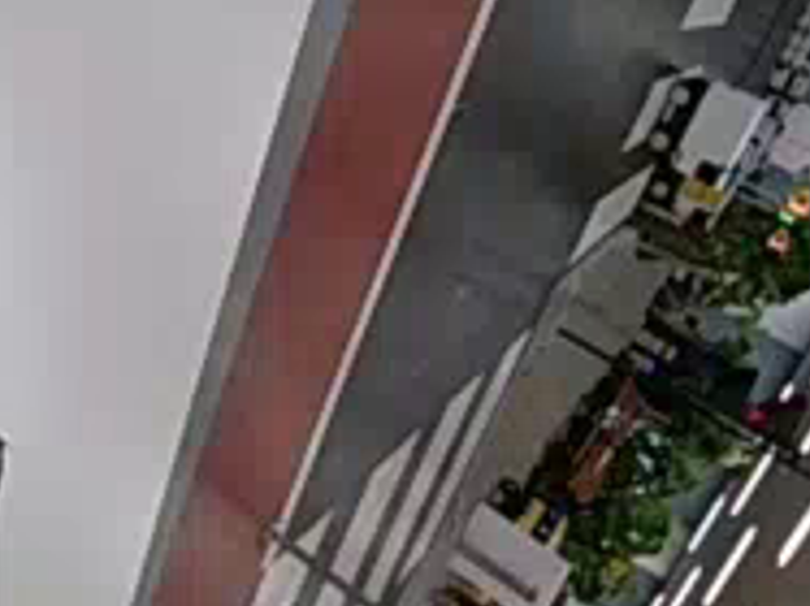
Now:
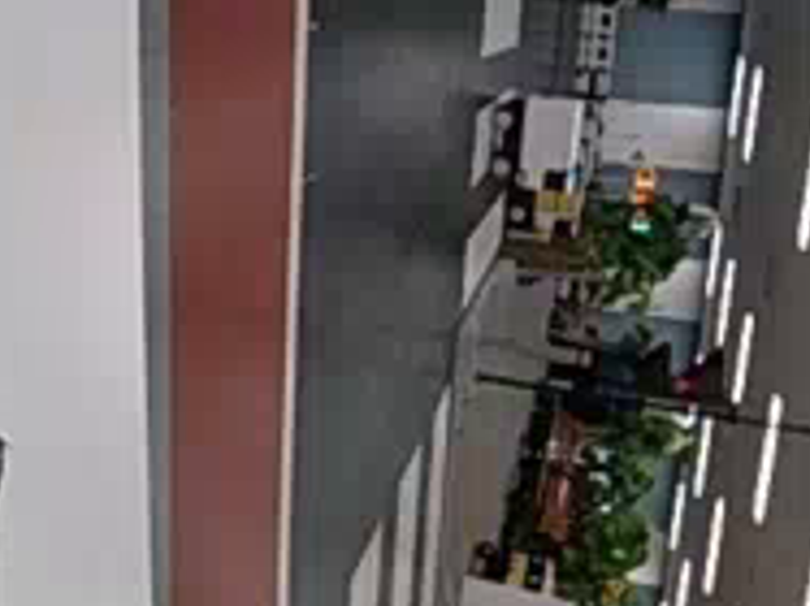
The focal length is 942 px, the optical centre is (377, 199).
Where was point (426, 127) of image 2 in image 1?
[600, 75]
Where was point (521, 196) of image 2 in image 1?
[670, 175]
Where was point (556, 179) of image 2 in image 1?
[710, 172]
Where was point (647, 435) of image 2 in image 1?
[707, 438]
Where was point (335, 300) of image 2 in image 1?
[447, 223]
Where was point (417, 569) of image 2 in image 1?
[439, 479]
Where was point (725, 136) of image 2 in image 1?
out of view
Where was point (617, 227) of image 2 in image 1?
[754, 236]
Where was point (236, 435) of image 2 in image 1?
[311, 317]
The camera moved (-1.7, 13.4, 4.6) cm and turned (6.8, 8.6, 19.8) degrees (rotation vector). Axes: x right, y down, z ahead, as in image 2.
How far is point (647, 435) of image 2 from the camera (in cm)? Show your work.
Match in image 1: (707, 438)
Lens distortion: small
With the camera's turn undone = (707, 438) rotated by (-6.8, -8.6, -19.8) degrees = (643, 443)
Shift in y = 443 - 435 = 8 px, too small to triangulate
Estimated depth: about 1054.5 cm
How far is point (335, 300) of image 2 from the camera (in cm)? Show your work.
Match in image 1: (447, 223)
Lens distortion: small
With the camera's turn undone = (447, 223) rotated by (-6.8, -8.6, -19.8) degrees = (331, 333)
Shift in y = 333 - 300 = 33 px
Pixels from centre = 333 - 199 = 134 px
Depth = (focal length * move down - pixels from centre * move ahead) / shift = (942 * 13.4 - 134 * 4.6) / 33 = (12622.8 - 616.4) / 33 = 12006.4 / 33 = 363.8 cm
